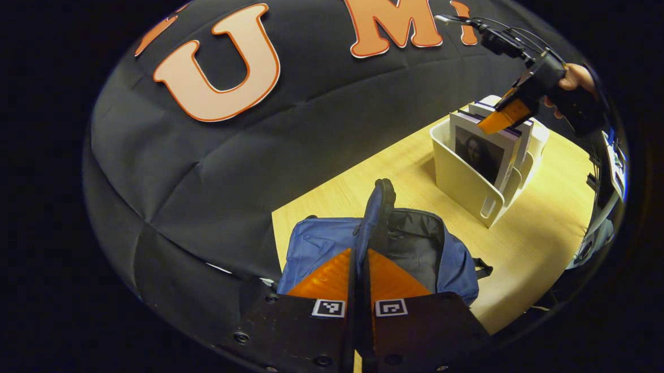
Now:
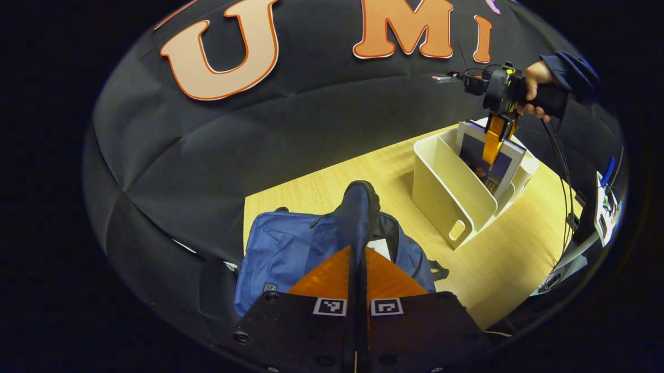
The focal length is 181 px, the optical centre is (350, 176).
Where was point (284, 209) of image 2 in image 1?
[313, 217]
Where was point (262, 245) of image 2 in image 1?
[303, 252]
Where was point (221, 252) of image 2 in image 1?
[256, 269]
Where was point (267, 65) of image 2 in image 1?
[271, 77]
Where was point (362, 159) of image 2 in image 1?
[380, 156]
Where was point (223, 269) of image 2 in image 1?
[260, 285]
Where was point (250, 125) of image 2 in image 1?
[266, 139]
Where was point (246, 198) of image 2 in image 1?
[273, 213]
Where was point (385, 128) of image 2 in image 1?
[396, 122]
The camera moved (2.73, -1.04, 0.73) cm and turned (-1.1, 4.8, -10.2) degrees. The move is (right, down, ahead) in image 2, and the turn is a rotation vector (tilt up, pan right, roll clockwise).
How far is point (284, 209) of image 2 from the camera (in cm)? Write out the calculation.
Same point in image 1: (313, 217)
Lens distortion: too large to triangulate
Depth ≈ 57.4 cm
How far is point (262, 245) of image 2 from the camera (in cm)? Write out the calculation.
Same point in image 1: (303, 252)
Lens distortion: too large to triangulate
Depth ≈ 33.7 cm
